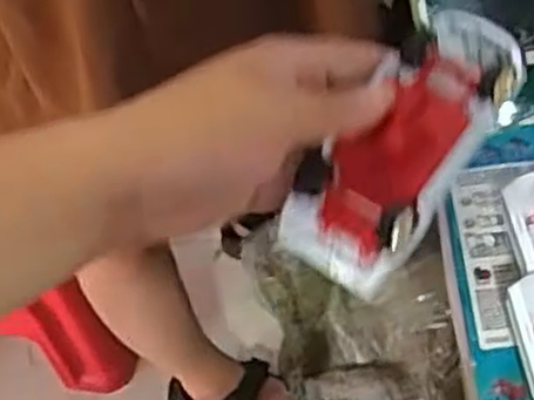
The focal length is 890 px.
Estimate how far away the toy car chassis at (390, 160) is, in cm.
39.4
